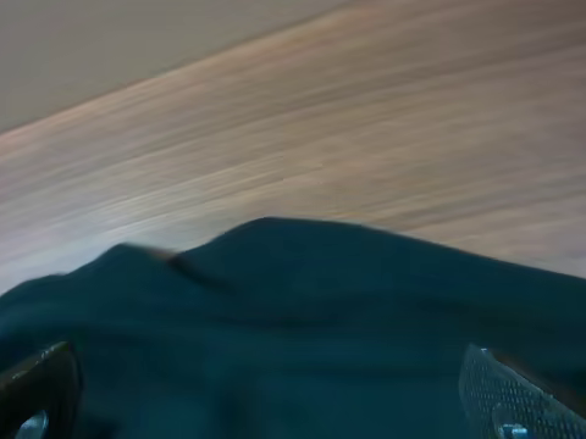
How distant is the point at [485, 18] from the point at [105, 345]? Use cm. 41 cm
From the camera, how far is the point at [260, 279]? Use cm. 28 cm
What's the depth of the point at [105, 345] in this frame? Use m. 0.29 m
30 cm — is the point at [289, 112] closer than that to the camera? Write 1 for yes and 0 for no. 0
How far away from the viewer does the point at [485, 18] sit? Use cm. 34 cm
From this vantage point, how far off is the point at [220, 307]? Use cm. 29 cm
